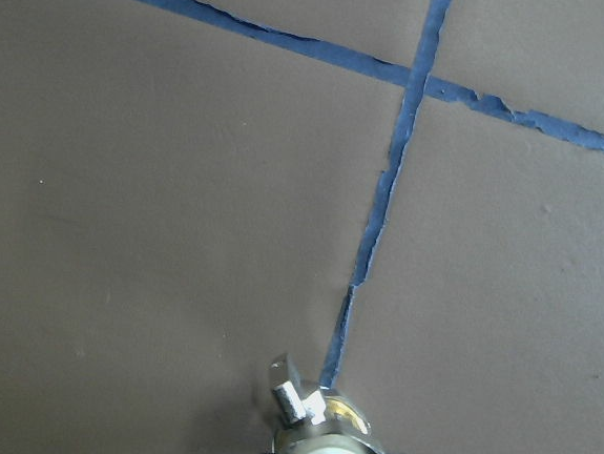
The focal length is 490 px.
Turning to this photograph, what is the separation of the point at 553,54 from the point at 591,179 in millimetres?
67

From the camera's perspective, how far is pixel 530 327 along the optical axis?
24.5 centimetres

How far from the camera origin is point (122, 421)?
0.227 meters

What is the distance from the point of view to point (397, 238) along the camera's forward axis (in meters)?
0.240

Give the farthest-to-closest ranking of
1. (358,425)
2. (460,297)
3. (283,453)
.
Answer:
(460,297) → (358,425) → (283,453)

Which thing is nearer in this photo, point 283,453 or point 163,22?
point 283,453

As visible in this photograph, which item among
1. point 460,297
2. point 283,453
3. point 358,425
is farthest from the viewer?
point 460,297

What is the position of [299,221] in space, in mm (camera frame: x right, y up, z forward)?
(-1, 3, 236)

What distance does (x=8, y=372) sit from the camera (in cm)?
22.3

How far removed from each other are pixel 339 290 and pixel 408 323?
37 mm

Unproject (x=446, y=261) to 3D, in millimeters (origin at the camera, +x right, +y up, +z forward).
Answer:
(71, -17, 242)

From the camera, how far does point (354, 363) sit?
23.7 cm

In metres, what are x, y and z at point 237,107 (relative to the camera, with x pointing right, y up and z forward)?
(-0.031, 0.057, 0.234)

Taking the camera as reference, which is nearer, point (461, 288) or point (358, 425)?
point (358, 425)

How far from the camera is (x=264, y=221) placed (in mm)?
234

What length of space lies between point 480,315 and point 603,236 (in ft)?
0.249

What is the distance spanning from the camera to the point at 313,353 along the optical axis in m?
0.235

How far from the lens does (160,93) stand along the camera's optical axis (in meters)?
0.231

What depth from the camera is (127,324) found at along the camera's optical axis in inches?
8.97

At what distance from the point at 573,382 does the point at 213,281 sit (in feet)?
0.609

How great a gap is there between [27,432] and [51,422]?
0.012 m

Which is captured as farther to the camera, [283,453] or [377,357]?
[377,357]

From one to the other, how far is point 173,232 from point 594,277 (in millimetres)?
210
